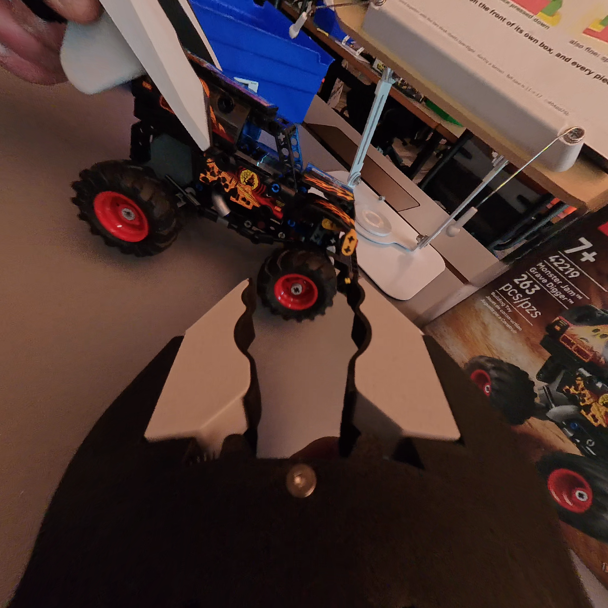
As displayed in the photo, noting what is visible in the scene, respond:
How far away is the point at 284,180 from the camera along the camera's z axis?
0.520 ft

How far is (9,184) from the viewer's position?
0.187 m

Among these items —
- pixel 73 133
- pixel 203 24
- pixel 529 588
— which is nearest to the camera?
pixel 529 588

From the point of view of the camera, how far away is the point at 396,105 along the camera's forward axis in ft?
4.962

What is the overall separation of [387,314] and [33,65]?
25.0 centimetres

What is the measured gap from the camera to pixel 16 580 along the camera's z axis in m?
0.098

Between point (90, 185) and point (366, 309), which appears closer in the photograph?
point (366, 309)

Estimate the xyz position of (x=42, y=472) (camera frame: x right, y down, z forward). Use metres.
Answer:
(-0.119, 0.077, 0.116)

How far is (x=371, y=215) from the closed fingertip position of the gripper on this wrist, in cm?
24.7

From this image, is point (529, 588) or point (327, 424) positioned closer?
point (529, 588)

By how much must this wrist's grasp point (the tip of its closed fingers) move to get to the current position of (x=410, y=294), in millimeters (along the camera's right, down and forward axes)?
(125, 4, 147)

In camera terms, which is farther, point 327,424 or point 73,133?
point 73,133

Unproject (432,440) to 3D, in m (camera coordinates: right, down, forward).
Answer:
(0.031, 0.032, 0.061)

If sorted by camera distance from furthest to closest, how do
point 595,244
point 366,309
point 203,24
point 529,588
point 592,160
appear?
point 203,24 > point 592,160 > point 595,244 > point 366,309 > point 529,588

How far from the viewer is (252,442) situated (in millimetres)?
154

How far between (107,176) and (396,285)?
0.274 m

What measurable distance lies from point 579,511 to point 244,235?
1.024ft

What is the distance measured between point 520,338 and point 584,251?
0.061m

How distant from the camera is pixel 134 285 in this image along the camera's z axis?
18.2 cm

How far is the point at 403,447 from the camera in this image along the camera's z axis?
0.208ft

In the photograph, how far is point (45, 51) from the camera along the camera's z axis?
0.483ft

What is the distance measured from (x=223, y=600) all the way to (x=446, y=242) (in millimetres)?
493

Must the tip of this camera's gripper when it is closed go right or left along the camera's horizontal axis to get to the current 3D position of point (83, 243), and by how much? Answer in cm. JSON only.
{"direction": "left", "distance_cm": 16.0}

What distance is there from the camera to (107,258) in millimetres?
185

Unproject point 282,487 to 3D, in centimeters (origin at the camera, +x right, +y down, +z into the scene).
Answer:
(-0.4, 3.5, 4.8)

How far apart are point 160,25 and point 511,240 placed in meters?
1.528

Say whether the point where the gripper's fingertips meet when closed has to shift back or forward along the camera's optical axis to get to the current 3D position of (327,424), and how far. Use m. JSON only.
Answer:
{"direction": "forward", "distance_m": 0.027}
